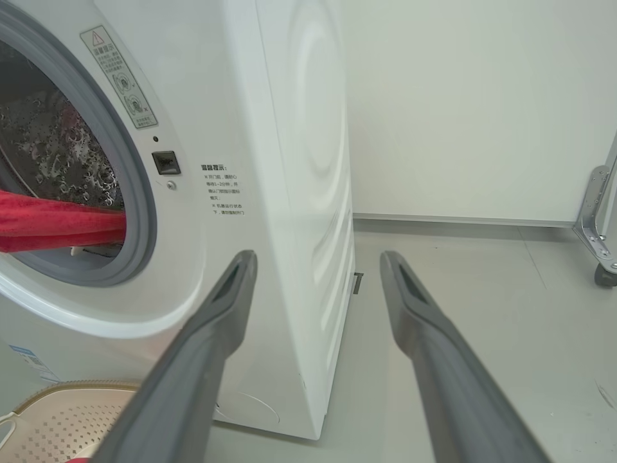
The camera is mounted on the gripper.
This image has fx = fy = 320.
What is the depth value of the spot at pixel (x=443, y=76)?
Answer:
Estimated at 72.7 cm.
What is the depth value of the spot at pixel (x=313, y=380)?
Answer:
Estimated at 42.6 cm.
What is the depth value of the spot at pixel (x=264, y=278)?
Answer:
Estimated at 30.2 cm.
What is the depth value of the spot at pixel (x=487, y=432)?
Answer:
Estimated at 5.2 cm.
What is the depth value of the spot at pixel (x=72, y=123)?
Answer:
Estimated at 39.9 cm.
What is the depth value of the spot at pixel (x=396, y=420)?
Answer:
Estimated at 50.6 cm.
